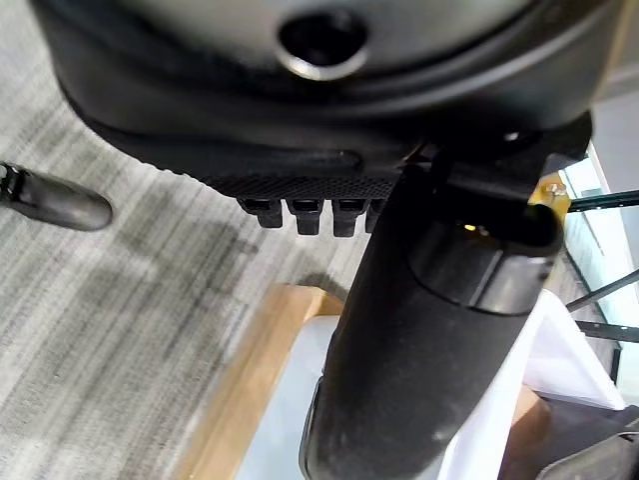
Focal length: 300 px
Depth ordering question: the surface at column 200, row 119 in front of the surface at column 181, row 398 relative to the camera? yes
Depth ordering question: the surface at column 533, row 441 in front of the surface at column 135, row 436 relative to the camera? yes
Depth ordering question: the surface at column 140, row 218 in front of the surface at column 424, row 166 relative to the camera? no
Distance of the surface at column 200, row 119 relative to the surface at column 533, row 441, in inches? approx. 17.6 in
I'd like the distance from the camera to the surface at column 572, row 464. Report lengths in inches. approx. 12.5 in
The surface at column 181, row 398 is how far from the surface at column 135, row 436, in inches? approx. 3.1 in
